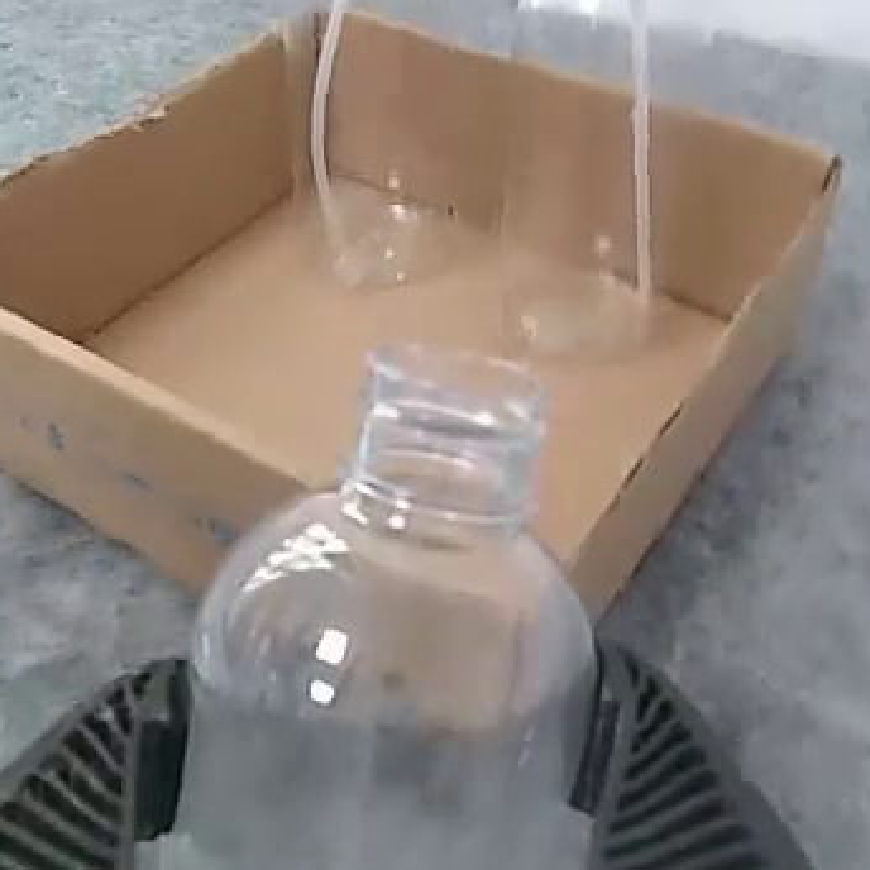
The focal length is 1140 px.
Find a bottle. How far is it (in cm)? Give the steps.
Pixel: (390, 648)
Edges: (196, 690), (575, 751)
Size in pixels = √((575 - 196)² + (751 - 690)²) = 384 px
Physical size ≈ 4.0 cm
Depth = focal length × physical size / size in pixels = 1140 × 4.0 / 384 = 11.9 cm
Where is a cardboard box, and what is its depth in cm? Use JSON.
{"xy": [132, 330], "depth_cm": 30.4}
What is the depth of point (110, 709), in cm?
11.3
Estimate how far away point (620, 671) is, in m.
0.12
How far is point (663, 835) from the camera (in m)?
0.10
